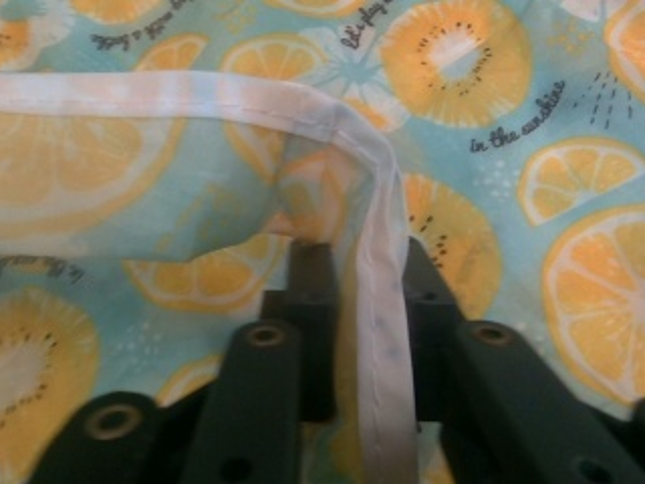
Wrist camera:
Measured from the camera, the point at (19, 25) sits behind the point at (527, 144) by 0.034 metres.
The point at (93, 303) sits 0.102 metres from the camera.
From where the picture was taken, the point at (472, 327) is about 0.074 metres away.
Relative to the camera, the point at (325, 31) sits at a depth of 0.145 metres.
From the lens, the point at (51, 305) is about 0.103 metres away.
